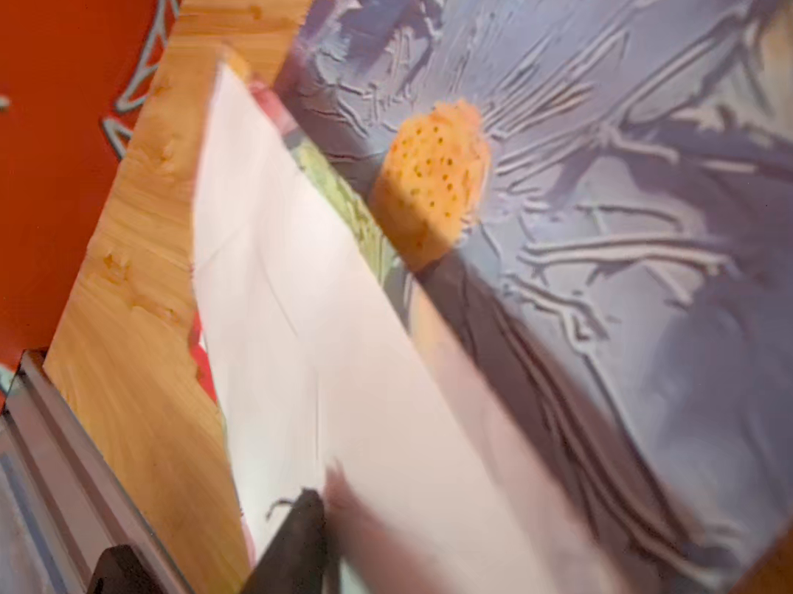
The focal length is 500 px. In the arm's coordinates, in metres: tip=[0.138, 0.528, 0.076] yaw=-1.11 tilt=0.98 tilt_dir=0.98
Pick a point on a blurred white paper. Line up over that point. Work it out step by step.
Blurred white paper: pixel (338, 373)
Going straight down, the gripper lands at: (422, 513)
Offset right in the image: about -0.011 m
Offset up in the image: about 0.025 m
Image right, in the arm's axes = (cos(yaw), sin(yaw)) = (cos(-1.11), sin(-1.11)) = (0.445, -0.896)
Image up, in the arm's axes = (-sin(yaw), cos(yaw)) = (0.896, 0.445)
Move = offset right * image right + offset up * image up = -0.011 * (0.445, -0.896) + 0.025 * (0.896, 0.445) = (0.018, 0.021) m
Target = tip + move = (0.138, 0.528) + (0.018, 0.021) = (0.156, 0.549) m
Length of the move = sqrt(0.018^2 + 0.021^2) = 0.028 m
Lined up before moving (within 0.02 m)? 0.028 >= 0.02, so no
